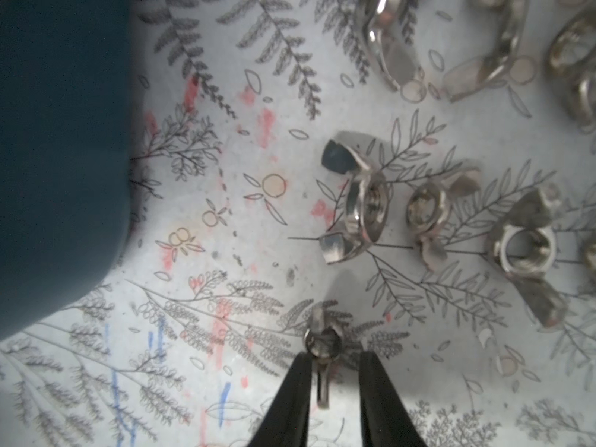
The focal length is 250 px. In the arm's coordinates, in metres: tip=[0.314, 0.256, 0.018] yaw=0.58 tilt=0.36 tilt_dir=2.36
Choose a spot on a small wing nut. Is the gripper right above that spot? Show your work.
Small wing nut: pixel (324, 345)
Going straight down, the gripper lands at: (337, 363)
Error right in the image ≈ -0.005 m
Error up in the image ≈ 0.007 m
Image right, in the arm's axes = (cos(yaw), sin(yaw)) = (cos(0.58), sin(0.58)) = (0.836, 0.548)
Image up, in the arm's axes = (-sin(yaw), cos(yaw)) = (-0.548, 0.836)
Move = error right * image right + error up * image up = -0.005 * (0.836, 0.548) + 0.007 * (-0.548, 0.836) = (-0.008, 0.003) m
Target = tip + move = (0.314, 0.256) + (-0.008, 0.003) = (0.306, 0.259) m
Distance to move = sqrt((-0.008)^2 + 0.003^2) = 0.009 m
Lined up (within 0.02 m)? 0.009 < 0.02, so yes
